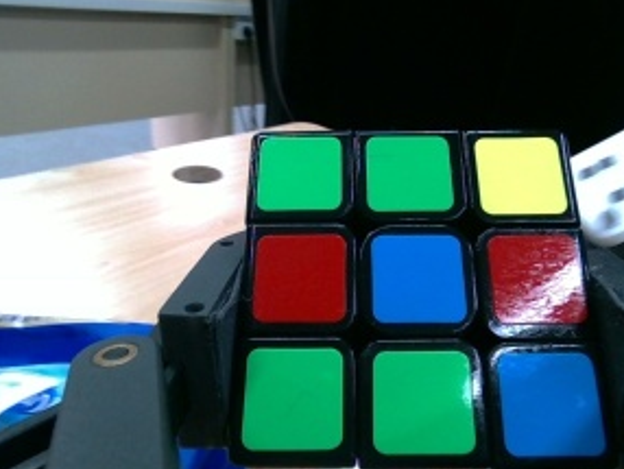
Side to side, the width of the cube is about 16 mm.
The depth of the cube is 82 mm.
